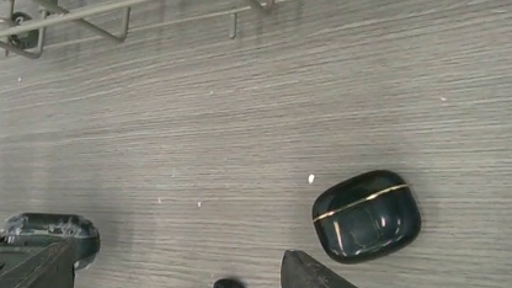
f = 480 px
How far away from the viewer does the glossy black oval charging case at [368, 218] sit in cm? 24.7
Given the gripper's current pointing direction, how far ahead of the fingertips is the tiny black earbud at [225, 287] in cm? 7.4
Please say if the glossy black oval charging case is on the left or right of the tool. right
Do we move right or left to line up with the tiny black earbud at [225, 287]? right
